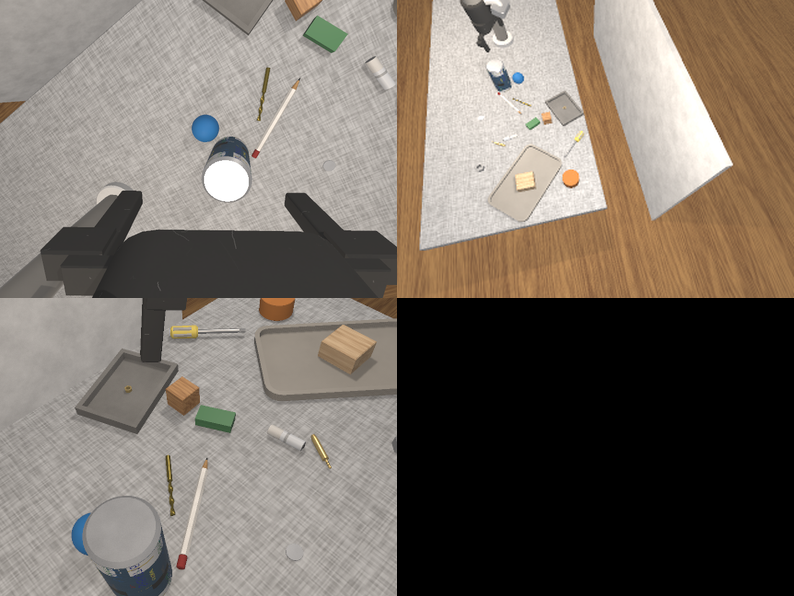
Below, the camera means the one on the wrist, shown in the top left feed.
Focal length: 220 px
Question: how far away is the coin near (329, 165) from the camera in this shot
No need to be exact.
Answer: The camera is 37 centimeters from the coin near (329, 165).

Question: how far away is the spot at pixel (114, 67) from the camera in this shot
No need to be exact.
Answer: The camera is 39 centimeters from the spot at pixel (114, 67).

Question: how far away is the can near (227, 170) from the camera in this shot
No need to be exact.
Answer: The camera is 28 centimeters from the can near (227, 170).

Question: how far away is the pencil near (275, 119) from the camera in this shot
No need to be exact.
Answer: The camera is 36 centimeters from the pencil near (275, 119).

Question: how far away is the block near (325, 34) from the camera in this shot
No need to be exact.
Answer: The camera is 31 centimeters from the block near (325, 34).

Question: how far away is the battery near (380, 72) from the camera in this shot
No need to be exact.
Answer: The camera is 31 centimeters from the battery near (380, 72).

